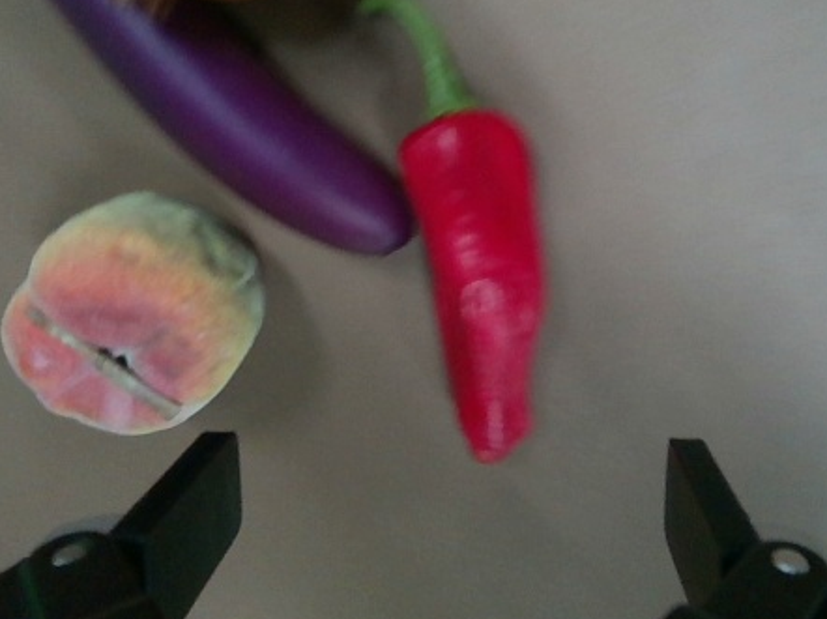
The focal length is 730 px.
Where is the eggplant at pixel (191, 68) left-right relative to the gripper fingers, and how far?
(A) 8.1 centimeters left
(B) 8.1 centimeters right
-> (A) 8.1 centimeters left
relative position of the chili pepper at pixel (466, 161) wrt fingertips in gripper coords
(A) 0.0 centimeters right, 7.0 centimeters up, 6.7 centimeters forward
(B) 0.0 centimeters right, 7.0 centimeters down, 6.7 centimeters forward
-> (A) 0.0 centimeters right, 7.0 centimeters up, 6.7 centimeters forward
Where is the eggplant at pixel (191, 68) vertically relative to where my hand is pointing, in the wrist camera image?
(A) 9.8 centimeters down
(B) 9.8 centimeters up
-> (B) 9.8 centimeters up
